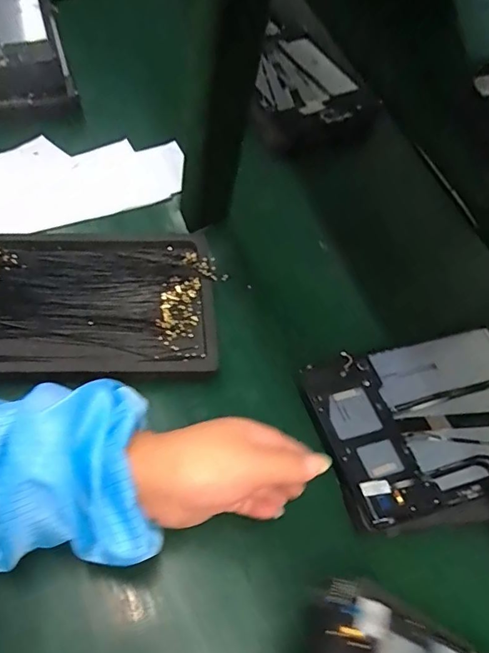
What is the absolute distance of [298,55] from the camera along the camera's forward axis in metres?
0.712

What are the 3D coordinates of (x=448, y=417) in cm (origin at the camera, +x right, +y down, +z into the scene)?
(17.2, 9.0, 43.0)

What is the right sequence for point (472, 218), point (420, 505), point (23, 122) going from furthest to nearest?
point (472, 218) → point (23, 122) → point (420, 505)

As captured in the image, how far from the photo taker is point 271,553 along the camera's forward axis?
355 mm

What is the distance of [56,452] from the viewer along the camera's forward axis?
22.1 centimetres

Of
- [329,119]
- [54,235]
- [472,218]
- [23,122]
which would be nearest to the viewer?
[54,235]

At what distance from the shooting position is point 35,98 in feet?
1.892

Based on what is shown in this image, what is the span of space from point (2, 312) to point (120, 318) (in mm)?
108

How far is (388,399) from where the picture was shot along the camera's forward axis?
16.82 inches

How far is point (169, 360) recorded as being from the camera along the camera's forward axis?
413 millimetres

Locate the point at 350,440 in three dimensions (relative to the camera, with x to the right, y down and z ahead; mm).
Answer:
(85, 104, 397)

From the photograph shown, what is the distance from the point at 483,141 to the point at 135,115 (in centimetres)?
45.5

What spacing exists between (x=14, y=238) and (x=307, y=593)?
1.389 feet

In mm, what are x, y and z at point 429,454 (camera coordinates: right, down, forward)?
(151, 116, 404)

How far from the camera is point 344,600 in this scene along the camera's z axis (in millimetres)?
282

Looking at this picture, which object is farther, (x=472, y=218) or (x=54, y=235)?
(x=472, y=218)

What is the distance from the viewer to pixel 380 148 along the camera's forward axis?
0.679 m

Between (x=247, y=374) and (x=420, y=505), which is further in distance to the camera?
(x=247, y=374)

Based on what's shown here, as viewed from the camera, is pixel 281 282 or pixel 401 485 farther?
pixel 281 282

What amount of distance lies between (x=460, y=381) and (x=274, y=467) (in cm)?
24.6

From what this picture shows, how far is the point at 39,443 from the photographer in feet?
0.715

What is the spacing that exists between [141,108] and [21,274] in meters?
0.252

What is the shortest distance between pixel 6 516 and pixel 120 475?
0.072 m
